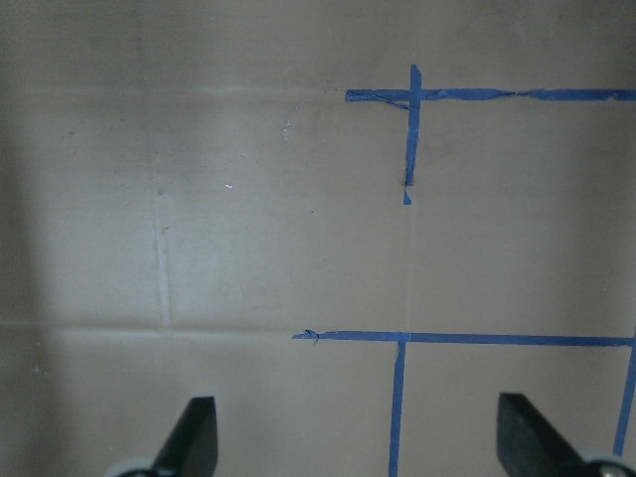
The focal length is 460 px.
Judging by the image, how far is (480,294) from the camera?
0.467 meters

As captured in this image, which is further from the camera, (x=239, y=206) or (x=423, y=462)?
(x=423, y=462)

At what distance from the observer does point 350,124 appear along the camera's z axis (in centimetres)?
43.5

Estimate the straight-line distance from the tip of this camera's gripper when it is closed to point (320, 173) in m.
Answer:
0.311

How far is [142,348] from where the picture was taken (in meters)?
0.500

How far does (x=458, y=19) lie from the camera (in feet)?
1.341

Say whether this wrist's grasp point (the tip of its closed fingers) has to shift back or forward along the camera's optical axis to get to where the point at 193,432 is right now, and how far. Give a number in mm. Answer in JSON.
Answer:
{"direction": "back", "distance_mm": 38}

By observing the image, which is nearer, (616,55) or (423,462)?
(616,55)

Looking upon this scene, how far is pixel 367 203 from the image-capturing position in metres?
0.451

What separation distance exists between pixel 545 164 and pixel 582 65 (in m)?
0.092

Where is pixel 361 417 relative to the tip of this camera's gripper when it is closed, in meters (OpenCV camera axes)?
(0.033, 0.139, 0.347)

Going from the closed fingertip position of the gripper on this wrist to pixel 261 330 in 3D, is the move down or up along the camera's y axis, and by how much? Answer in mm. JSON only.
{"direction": "down", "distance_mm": 39}

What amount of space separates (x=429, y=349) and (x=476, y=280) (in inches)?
3.43

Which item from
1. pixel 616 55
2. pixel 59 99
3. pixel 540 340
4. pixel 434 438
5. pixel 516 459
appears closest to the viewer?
pixel 516 459

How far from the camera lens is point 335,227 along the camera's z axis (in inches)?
18.04

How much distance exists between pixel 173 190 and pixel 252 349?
0.185 meters

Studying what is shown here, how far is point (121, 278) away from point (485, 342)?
1.259 ft

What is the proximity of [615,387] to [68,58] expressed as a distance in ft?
2.097

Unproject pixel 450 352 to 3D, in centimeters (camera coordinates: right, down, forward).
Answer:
(13.7, 11.9, 48.4)

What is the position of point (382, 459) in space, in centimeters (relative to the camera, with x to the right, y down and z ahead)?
(7.0, 24.8, 51.8)

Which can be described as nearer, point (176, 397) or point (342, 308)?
point (342, 308)

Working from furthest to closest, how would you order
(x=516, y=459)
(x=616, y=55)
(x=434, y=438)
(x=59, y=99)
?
(x=434, y=438) → (x=59, y=99) → (x=616, y=55) → (x=516, y=459)

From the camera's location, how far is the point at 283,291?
1.565 ft

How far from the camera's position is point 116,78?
434 millimetres

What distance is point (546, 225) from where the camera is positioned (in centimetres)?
44.8

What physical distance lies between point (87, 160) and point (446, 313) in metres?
0.390

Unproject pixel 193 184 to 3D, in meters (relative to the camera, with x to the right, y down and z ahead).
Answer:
(-0.125, -0.053, 0.455)
